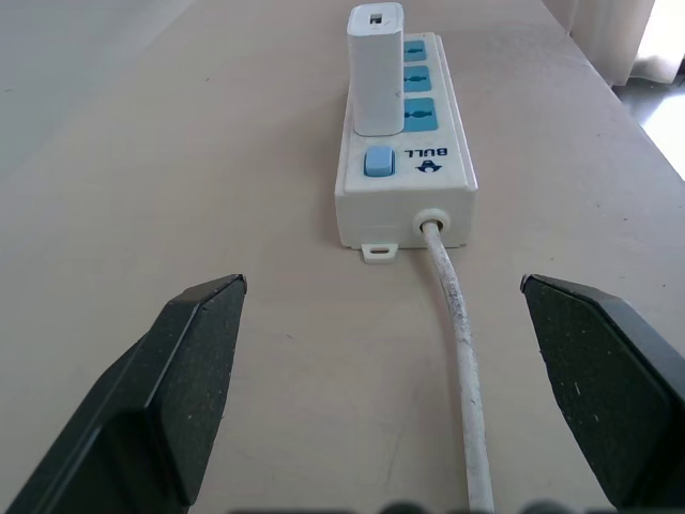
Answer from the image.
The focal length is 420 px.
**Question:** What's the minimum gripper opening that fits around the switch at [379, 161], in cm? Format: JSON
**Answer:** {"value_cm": 1.2}

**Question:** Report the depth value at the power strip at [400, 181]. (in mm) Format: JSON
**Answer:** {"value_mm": 167}

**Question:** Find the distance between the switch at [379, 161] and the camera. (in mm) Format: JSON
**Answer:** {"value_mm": 173}

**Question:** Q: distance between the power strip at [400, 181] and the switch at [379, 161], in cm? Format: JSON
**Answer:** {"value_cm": 1.4}

